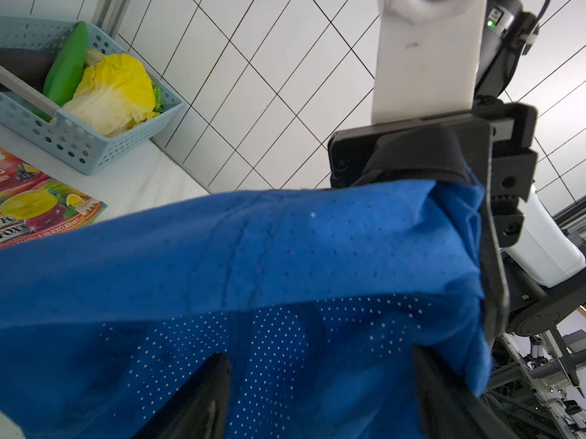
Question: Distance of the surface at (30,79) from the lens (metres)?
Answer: 0.42

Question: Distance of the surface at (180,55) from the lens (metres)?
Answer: 0.57

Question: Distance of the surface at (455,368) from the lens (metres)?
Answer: 0.07

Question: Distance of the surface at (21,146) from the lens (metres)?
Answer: 0.37

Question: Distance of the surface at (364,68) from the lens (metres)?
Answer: 0.51

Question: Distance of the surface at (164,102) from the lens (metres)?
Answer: 0.58

